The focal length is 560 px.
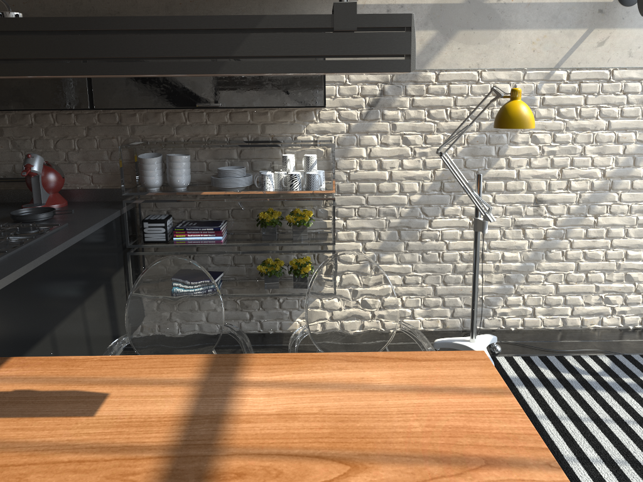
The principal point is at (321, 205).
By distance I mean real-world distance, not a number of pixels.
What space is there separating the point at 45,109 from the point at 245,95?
111cm

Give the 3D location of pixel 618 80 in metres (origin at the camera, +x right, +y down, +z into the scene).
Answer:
(1.85, -0.77, 3.46)

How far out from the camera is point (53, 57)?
1.15 metres

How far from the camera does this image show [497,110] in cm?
348

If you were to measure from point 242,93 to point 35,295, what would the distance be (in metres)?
1.46

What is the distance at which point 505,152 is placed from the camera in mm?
3530

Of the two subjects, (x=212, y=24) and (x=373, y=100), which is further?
(x=373, y=100)

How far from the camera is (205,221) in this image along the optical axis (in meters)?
3.52

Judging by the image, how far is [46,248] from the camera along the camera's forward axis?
2.46 metres

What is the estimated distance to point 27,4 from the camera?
333cm

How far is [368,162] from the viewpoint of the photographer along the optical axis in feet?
11.6

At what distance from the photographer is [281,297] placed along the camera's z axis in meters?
3.71

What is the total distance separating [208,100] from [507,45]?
1.83 m

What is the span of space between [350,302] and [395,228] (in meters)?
1.47

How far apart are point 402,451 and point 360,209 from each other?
2.33 meters

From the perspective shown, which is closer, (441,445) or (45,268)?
(441,445)

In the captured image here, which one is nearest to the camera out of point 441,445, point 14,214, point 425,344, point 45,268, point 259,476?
point 259,476

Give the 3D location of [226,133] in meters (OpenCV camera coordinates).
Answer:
(-0.59, -0.45, 3.49)

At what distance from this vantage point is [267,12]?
3354 millimetres

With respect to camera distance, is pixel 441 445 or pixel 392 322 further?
pixel 392 322

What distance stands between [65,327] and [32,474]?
1.40 metres

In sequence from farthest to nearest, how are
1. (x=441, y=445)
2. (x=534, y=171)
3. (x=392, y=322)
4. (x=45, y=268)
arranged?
1. (x=534, y=171)
2. (x=45, y=268)
3. (x=392, y=322)
4. (x=441, y=445)

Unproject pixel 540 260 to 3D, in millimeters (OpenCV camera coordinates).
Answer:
(1448, 370, 3677)
